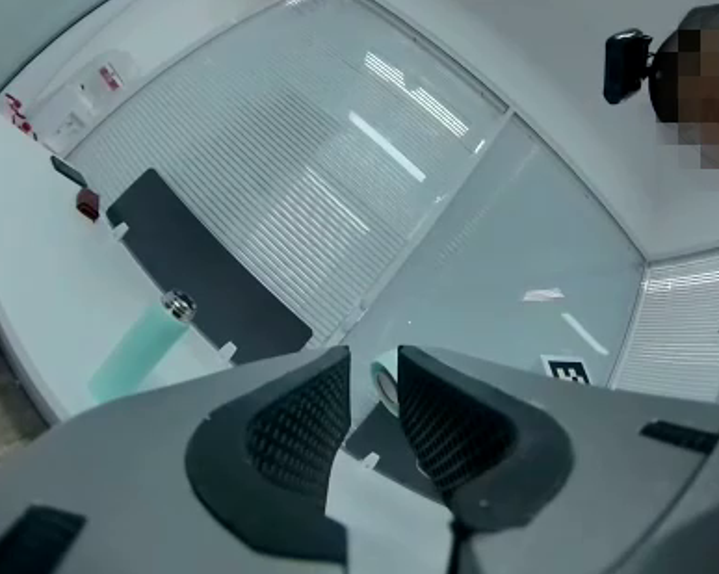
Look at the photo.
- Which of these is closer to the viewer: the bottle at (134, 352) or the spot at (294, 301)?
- the bottle at (134, 352)
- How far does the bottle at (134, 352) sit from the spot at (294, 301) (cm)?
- about 58 cm
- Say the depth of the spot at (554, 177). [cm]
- about 114 cm
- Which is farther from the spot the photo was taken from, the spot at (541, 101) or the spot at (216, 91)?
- the spot at (541, 101)
